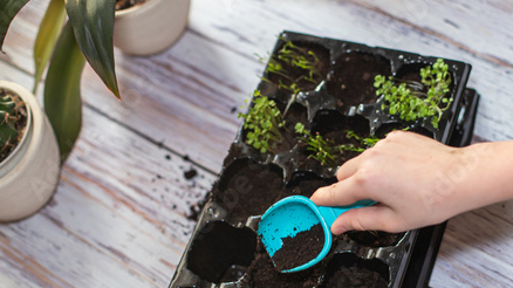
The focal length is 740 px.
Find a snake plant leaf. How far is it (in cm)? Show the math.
Pixel: (65, 90)
Edge pixels: (62, 160), (68, 21)
Size in the image = √((68 - 62)² + (160 - 21)²) = 139 px
Real size ≈ 10.7 cm
Depth = focal length × real size / size in the image = 740 × 10.7 / 139 = 57.0 cm
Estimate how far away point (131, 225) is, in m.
0.59
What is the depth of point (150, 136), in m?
0.62
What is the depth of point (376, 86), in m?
0.54
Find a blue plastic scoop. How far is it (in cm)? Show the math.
Pixel: (299, 223)
Edge pixels: (258, 234), (375, 203)
Size in the image = √((375 - 258)² + (234 - 203)²) = 121 px
Real size ≈ 8.4 cm
Depth = focal length × real size / size in the image = 740 × 8.4 / 121 = 51.4 cm
